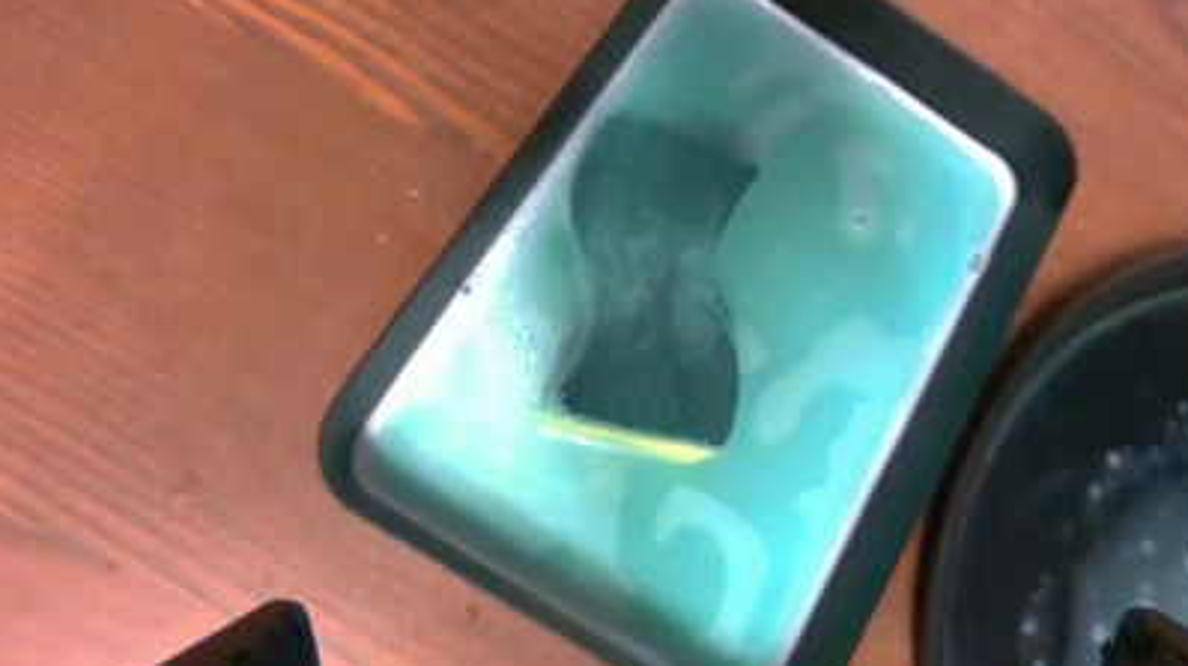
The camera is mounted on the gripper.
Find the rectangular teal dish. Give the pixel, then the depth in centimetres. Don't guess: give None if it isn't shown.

(885, 168), 40.3 centimetres

